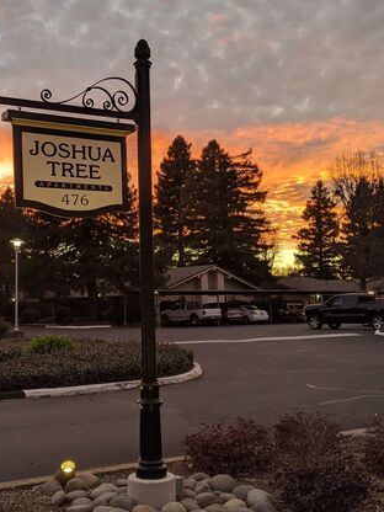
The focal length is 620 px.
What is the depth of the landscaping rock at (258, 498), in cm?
487.5
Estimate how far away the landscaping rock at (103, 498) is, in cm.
485.2
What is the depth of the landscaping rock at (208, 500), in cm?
490.6
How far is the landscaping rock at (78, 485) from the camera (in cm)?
527.7
